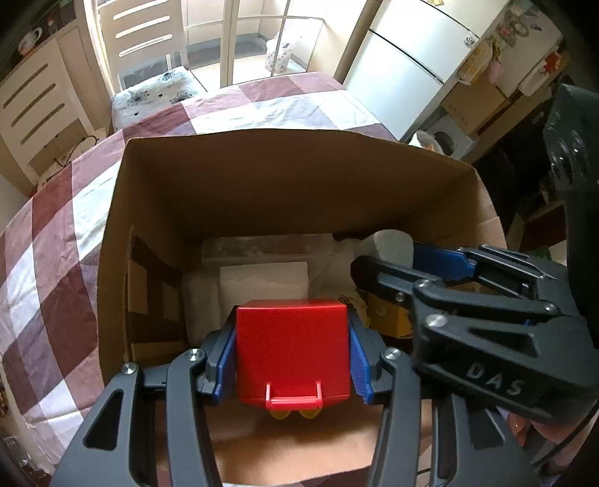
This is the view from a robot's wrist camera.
Distance (the point at column 240, row 97, the red box @ column 294, row 350) ... 37.5 cm.
spatial distance the point at column 125, row 101 to the point at column 314, row 227 ... 102.2 cm.
